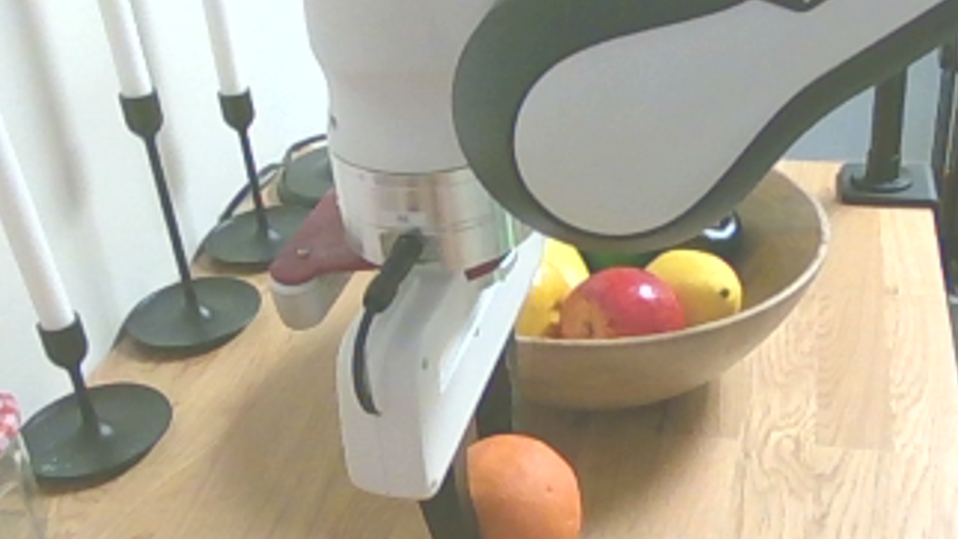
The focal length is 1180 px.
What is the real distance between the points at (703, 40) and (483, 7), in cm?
12.3
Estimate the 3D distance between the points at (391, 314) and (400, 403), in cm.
3.5
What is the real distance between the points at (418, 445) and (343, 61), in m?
0.151
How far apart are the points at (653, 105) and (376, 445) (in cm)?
19.6
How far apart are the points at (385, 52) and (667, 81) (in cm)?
13.5
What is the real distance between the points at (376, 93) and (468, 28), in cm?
4.4
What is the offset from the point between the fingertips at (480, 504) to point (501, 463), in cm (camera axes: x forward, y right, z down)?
2.1, 1.0, -1.8
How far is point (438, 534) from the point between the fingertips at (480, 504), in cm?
4.2
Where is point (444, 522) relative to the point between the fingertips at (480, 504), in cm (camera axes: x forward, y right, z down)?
-4.6, -1.5, -0.1
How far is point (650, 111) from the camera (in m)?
0.344
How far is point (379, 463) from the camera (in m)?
0.470
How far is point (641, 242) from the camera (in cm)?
37.5
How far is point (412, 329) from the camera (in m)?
0.457
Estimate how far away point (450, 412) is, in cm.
49.6
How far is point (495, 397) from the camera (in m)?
0.610
